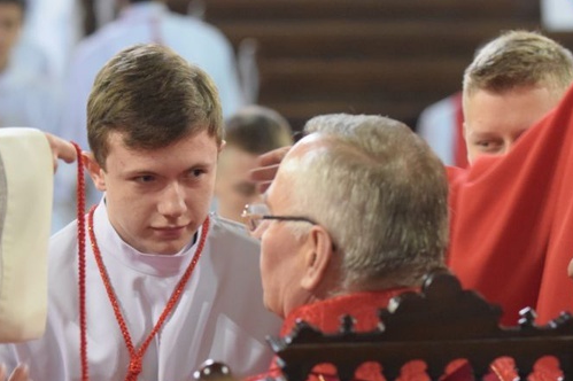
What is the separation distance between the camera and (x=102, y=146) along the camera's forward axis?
5624mm

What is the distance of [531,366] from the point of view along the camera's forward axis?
399 centimetres

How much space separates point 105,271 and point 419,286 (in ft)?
5.00

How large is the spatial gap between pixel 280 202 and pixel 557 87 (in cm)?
223

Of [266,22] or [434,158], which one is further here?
[266,22]

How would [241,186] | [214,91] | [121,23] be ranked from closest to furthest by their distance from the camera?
[214,91] → [241,186] → [121,23]

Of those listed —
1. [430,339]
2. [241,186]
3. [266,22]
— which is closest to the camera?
[430,339]

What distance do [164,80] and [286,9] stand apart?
49.8 ft

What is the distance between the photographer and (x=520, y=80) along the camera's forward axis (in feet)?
21.6

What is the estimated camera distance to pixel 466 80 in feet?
22.0

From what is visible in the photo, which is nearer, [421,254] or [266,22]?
[421,254]

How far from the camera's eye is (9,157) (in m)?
4.79

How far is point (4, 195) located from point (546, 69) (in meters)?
2.26

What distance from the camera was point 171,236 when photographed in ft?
18.8

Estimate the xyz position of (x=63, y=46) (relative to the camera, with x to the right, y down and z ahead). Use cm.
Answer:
(-162, -105, 2030)

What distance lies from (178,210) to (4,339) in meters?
0.93

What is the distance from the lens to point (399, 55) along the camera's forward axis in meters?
20.1

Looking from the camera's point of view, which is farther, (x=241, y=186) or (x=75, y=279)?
(x=241, y=186)

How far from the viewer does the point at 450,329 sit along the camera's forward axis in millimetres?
3938

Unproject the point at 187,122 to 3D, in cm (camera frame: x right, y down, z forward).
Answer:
(-20, -14, 553)

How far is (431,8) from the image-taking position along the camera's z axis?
67.2 feet

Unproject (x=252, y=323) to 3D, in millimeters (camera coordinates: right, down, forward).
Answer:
(-73, 280, 5876)

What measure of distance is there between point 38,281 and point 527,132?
5.89 feet
